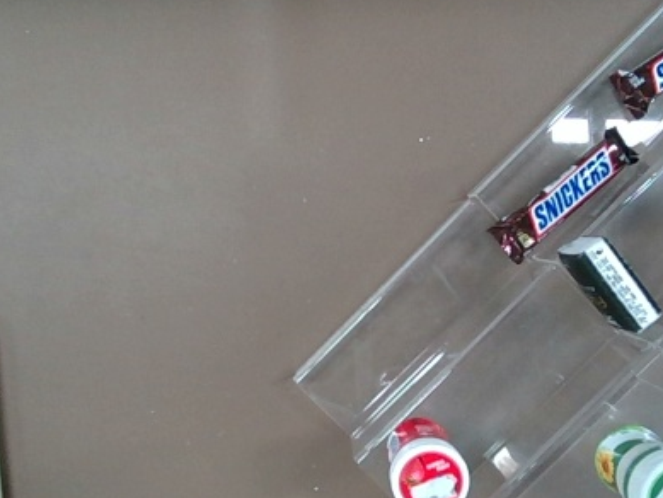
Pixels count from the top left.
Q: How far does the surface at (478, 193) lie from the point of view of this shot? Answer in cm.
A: 61.4 cm.
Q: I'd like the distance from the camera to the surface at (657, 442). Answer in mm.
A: It's roughly 401 mm from the lens.
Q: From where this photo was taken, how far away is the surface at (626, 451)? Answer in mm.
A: I'd estimate 411 mm.
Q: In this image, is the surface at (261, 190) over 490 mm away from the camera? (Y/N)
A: Y.
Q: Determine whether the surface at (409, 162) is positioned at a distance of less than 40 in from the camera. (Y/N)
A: Y.
